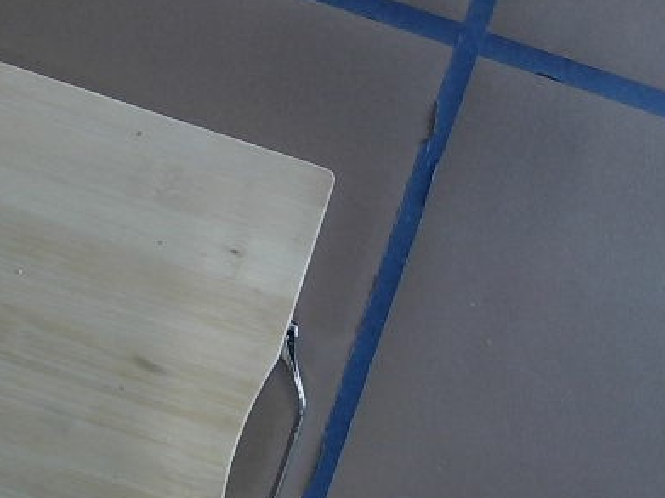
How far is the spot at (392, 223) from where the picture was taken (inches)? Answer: The depth is 13 in.
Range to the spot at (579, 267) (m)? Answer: 0.35 m, roughly.
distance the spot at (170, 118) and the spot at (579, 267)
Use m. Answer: Straight line: 0.18 m.
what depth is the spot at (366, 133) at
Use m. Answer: The spot at (366, 133) sits about 0.34 m away.
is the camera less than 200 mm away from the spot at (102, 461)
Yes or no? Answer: No
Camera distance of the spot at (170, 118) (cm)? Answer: Around 32 cm.
